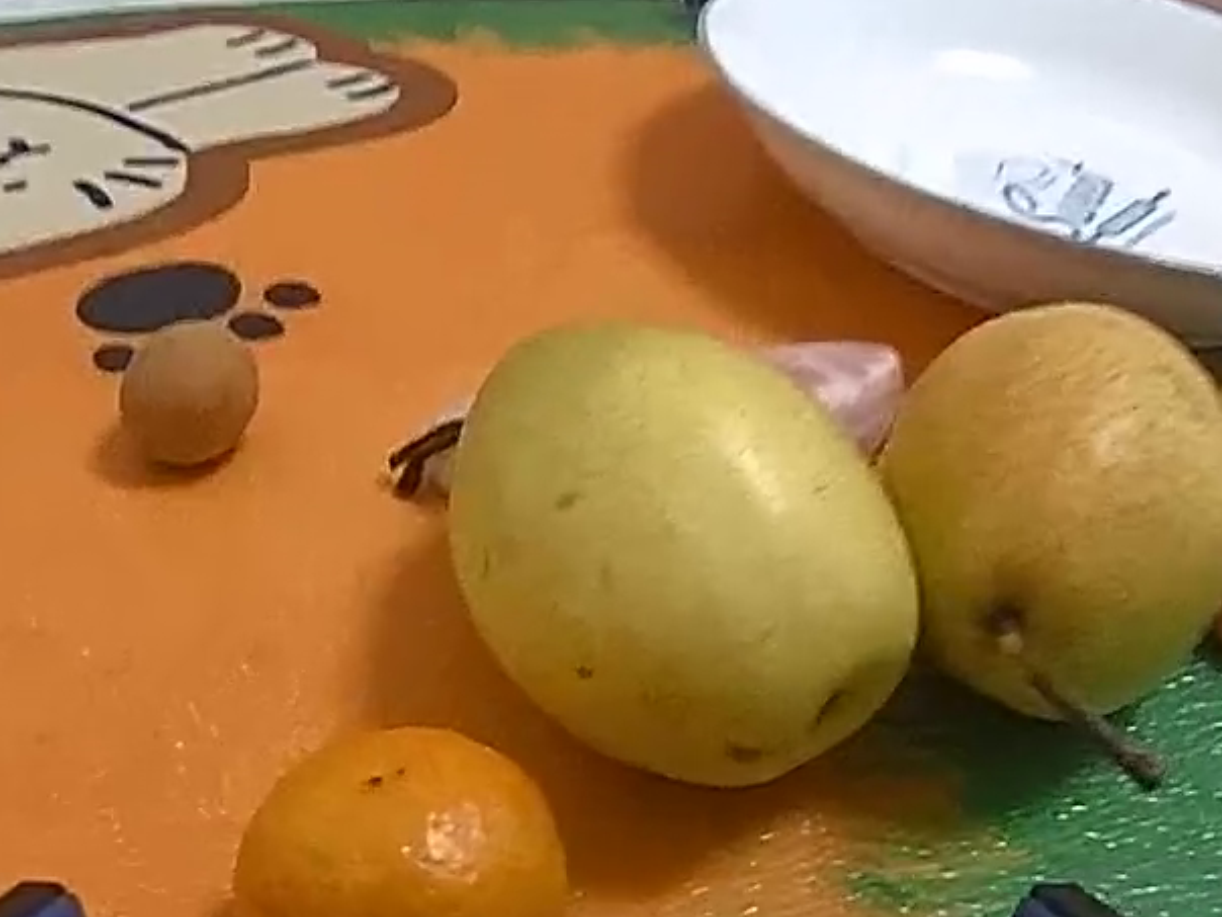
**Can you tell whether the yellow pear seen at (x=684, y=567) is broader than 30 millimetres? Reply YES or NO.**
YES

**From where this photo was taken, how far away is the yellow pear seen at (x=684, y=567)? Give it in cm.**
18.9 centimetres

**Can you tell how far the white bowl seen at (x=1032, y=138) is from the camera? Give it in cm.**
40.4 centimetres

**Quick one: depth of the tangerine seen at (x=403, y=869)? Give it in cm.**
16.8 centimetres

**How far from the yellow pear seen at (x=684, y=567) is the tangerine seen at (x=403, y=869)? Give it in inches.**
2.0 inches

